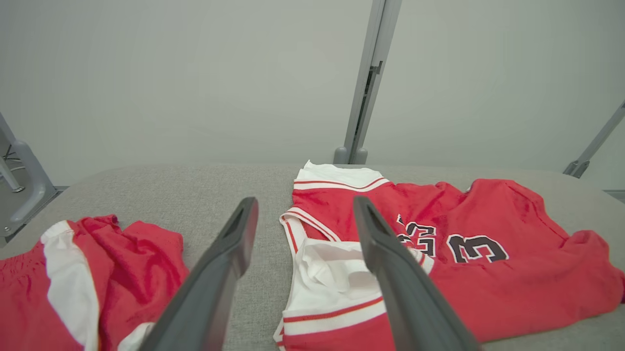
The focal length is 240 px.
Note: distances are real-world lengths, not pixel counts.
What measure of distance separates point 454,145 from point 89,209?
97.5 centimetres

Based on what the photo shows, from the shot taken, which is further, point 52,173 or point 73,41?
point 52,173

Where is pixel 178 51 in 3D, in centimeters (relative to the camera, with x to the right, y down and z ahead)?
(-32.8, -33.0, 57.0)

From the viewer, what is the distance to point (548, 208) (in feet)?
1.284

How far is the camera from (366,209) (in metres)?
0.094

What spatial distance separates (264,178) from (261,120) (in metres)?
0.367

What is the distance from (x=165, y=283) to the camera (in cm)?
20.0

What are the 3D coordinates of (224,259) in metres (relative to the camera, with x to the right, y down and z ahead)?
(-0.028, 0.023, 0.075)

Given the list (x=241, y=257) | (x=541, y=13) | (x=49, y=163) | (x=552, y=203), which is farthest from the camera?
(x=49, y=163)

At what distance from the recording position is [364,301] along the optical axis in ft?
0.646

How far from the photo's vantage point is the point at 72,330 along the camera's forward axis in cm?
15.5

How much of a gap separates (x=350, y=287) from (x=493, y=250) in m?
0.203

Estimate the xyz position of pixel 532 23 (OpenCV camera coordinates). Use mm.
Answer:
(604, -450, 615)

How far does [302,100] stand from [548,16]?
0.714 m

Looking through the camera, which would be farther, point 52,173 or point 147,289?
point 52,173

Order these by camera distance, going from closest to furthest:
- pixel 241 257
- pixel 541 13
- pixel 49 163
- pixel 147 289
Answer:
pixel 241 257 → pixel 147 289 → pixel 541 13 → pixel 49 163

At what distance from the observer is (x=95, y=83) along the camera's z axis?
584 millimetres

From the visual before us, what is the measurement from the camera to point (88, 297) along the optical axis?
0.539ft

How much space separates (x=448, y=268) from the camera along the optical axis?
9.24 inches

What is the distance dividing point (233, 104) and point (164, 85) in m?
0.178

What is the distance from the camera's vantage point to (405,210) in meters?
0.333

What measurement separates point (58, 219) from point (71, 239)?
5.69 inches
